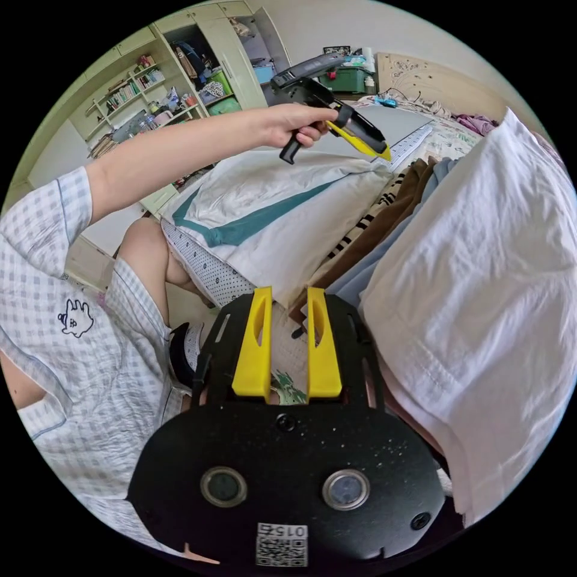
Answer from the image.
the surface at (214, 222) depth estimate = 35.8 centimetres
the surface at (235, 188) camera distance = 39.4 centimetres
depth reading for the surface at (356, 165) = 31.5 centimetres
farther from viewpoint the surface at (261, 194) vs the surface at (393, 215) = the surface at (261, 194)
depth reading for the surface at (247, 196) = 36.2 centimetres
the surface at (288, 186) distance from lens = 33.9 centimetres
